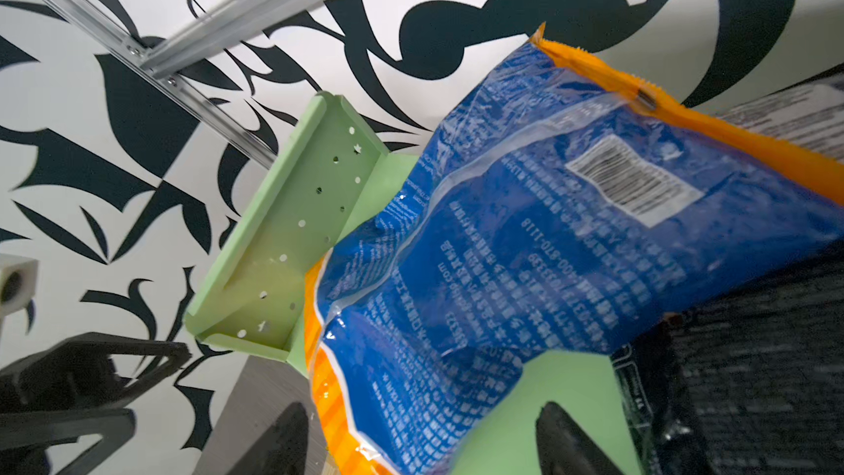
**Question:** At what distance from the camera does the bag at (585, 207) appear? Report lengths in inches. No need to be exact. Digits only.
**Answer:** 4

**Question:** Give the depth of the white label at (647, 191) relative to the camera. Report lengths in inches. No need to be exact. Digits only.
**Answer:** 4

